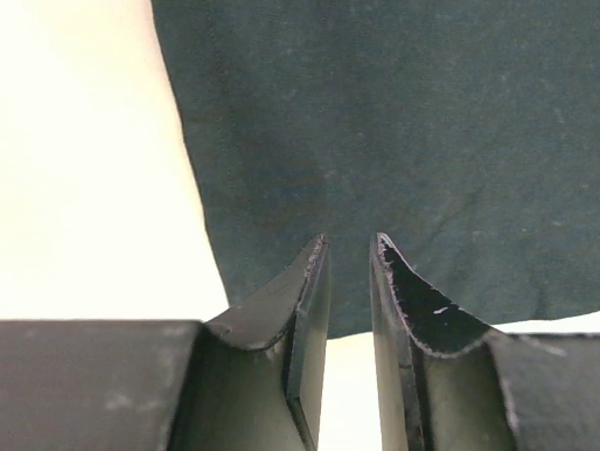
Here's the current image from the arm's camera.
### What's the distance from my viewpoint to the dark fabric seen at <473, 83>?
18.0 centimeters

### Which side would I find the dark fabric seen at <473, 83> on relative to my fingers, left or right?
right

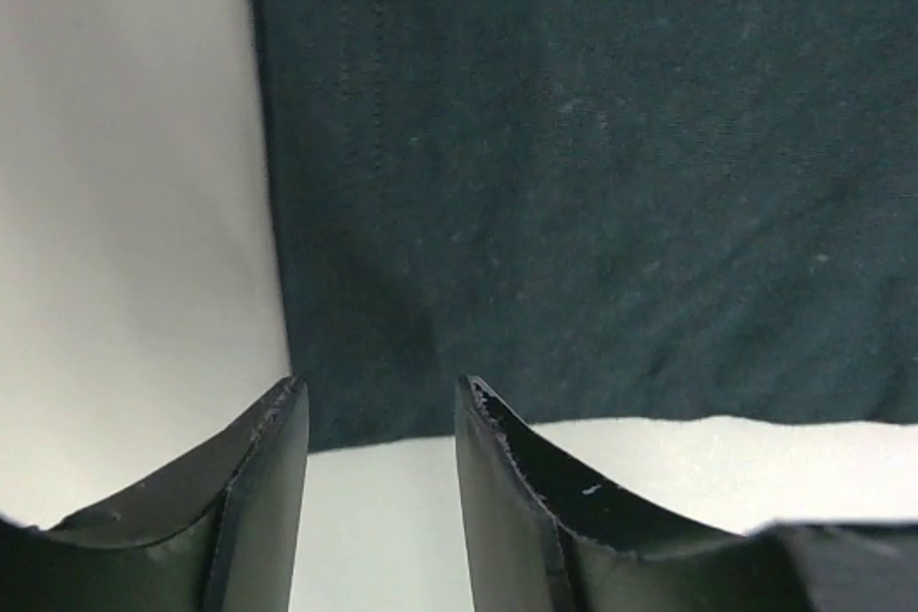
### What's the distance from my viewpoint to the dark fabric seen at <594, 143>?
13.6 centimeters

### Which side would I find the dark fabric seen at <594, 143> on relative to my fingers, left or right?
right

